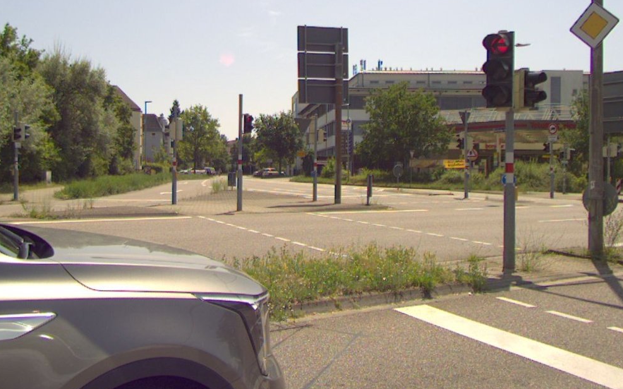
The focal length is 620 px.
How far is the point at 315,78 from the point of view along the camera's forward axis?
24788 mm

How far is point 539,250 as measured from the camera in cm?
1182

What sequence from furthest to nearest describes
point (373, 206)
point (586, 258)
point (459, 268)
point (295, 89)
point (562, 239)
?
1. point (295, 89)
2. point (373, 206)
3. point (562, 239)
4. point (586, 258)
5. point (459, 268)

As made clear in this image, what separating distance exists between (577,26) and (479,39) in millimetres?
2740

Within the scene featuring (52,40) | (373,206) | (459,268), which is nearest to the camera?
(459,268)

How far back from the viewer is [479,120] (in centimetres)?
6204

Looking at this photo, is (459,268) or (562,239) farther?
(562,239)

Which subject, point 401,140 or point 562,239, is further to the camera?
point 401,140

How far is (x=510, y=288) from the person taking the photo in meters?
8.31

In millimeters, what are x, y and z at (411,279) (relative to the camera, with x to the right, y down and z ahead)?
(1154, 973, 7887)

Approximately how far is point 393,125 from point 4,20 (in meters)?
35.4

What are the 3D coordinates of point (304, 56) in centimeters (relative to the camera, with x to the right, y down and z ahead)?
(-32, -523, 2460)

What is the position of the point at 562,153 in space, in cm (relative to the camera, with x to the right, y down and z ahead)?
(1770, -292, 4884)

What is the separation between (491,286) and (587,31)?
5704 mm

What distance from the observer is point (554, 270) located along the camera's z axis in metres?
9.75

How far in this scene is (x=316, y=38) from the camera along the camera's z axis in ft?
81.1

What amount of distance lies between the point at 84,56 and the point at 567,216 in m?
33.1

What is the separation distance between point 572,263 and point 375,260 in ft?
13.7

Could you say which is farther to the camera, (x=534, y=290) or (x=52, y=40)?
(x=52, y=40)

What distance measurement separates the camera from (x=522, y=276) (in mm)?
9138

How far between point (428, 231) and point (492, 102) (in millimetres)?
4624

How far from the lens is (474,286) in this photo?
824 cm

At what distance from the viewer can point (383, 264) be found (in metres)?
7.75
